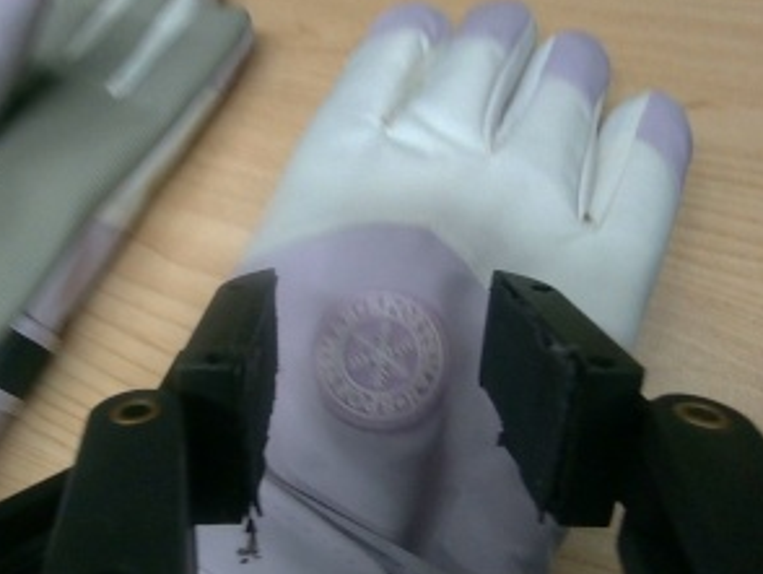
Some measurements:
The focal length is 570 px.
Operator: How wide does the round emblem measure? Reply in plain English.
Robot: The round emblem is roughly 32 millimeters across.
